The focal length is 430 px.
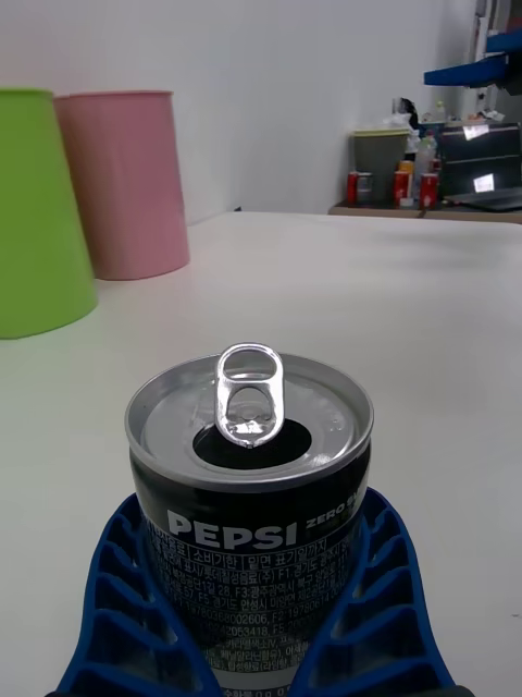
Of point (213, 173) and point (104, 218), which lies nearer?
point (104, 218)

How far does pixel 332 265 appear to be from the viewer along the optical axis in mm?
588

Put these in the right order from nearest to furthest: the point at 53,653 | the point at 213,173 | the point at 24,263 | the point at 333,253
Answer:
1. the point at 53,653
2. the point at 24,263
3. the point at 333,253
4. the point at 213,173

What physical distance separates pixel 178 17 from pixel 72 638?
0.866 metres

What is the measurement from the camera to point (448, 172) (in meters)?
1.563

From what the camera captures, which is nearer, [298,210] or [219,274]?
[219,274]

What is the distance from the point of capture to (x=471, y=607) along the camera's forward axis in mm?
177

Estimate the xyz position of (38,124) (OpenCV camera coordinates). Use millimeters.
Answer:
(-204, -209, 392)

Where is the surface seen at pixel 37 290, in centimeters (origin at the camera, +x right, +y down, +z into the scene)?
(-22.5, -6.1, 43.1)

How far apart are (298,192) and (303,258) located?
0.717 m

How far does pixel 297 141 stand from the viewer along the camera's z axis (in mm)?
1182

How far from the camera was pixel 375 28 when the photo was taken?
1509 millimetres

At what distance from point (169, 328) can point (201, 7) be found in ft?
2.181

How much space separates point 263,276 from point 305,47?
0.884 metres

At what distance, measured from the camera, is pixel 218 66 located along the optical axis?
32.47 inches

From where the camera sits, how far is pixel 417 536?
208 millimetres

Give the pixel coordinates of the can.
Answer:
(250, 480)

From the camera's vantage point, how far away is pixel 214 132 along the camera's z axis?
0.862m
